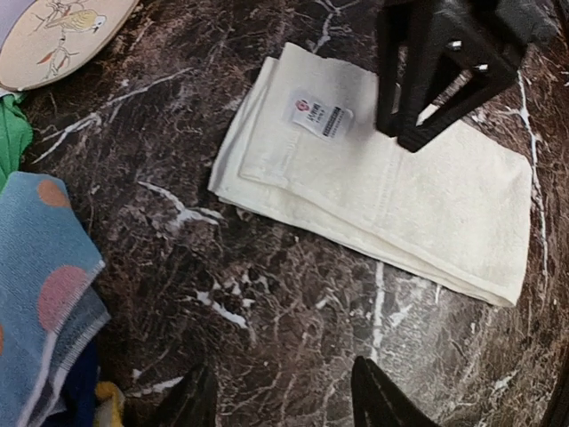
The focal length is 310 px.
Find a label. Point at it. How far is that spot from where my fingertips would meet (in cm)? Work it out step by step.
Where the fingertips would meet: at (284, 376), depth ≈ 9.2 cm
Label: at (329, 122), depth ≈ 20.4 cm
Ahead = object depth − fingertip depth = 20.4 − 9.2 = 11.2 cm
Right of the fingertips ≈ 3.4 cm
Down from the fingertips ≈ -11.8 cm
Distance = √(ahead² + right² + down²) = √(11.2² + 3.4² + (-11.8)²) = 16.6 cm
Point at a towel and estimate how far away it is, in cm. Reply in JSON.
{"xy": [439, 213], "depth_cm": 19.2}
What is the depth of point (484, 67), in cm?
12.0
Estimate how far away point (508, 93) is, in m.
0.233
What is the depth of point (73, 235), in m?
0.175
